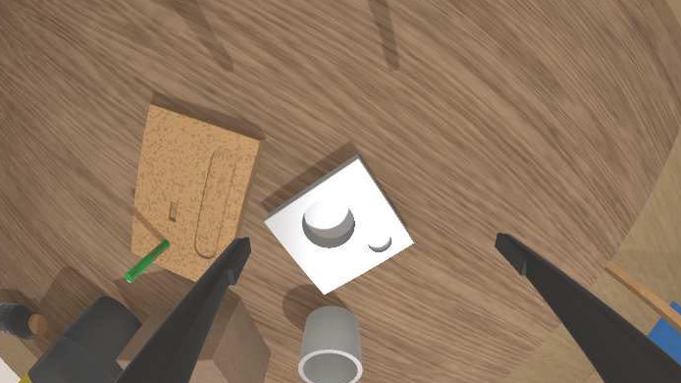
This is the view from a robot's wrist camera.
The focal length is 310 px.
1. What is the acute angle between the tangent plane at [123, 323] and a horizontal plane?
90 degrees
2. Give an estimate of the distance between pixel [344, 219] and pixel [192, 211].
11.9 centimeters
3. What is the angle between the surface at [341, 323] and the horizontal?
89 degrees
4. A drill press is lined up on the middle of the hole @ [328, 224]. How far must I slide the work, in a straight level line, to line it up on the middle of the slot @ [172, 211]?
12.4 centimeters
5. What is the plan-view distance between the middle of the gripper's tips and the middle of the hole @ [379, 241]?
5.0 centimeters
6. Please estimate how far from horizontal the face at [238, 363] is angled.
90 degrees
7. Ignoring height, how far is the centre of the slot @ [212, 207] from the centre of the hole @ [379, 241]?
12.7 centimeters
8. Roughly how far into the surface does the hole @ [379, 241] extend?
0.5 centimeters
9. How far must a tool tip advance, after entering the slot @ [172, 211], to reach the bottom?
0.4 centimeters
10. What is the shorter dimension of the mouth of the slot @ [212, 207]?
2.0 centimeters
